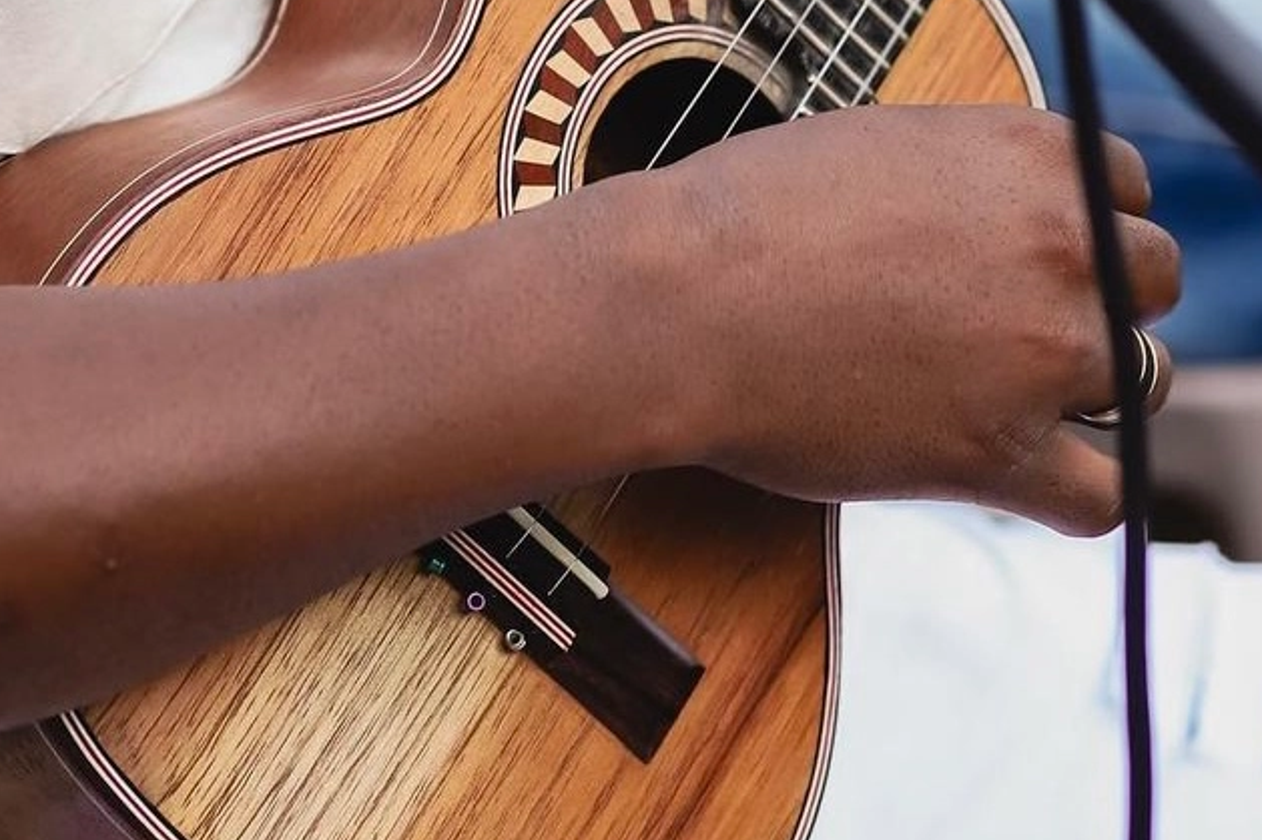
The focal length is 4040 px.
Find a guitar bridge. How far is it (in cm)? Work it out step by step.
Location: (570, 620)
Edge pixels: (462, 528), (677, 716)
Size in the image = √((677 - 462)² + (716 - 528)²) = 286 px
True size ≈ 6.6 cm
Depth = focal length × true size / size in the image = 4040 × 6.6 / 286 = 93.2 cm
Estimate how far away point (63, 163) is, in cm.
93.6
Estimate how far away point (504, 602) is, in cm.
92.5
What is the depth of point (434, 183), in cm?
93.6
